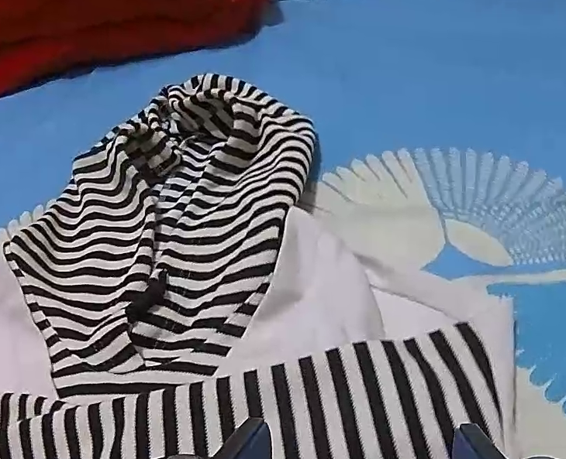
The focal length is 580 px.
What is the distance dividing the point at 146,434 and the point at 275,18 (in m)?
0.571

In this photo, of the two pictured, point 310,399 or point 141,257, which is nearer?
point 310,399

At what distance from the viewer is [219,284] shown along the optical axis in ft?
1.139

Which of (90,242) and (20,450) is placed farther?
(90,242)

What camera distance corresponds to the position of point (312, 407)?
26.2cm

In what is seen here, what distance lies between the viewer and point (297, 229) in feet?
1.174

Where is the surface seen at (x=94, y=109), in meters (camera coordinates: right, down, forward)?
(-0.204, -0.131, 0.587)

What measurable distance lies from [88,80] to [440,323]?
20.85 inches

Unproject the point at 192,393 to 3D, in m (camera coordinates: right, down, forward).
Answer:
(-0.046, 0.081, 0.277)

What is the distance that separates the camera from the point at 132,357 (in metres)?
0.311

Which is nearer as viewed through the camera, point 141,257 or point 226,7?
point 141,257

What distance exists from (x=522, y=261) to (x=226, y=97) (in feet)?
0.829

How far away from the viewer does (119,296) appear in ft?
1.154

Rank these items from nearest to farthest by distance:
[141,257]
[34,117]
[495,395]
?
[495,395] → [141,257] → [34,117]

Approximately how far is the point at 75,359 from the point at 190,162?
0.196m

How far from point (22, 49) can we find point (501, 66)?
0.555m

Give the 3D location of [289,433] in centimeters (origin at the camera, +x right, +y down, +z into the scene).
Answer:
(0.2, 9.3, 25.4)

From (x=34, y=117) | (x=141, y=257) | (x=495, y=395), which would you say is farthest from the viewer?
(x=34, y=117)

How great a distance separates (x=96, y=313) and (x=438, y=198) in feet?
0.802

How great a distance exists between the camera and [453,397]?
0.834 feet

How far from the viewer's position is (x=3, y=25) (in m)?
0.612

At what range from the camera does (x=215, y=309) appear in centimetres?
33.2

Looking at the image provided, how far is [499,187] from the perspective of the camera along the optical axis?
0.396 metres
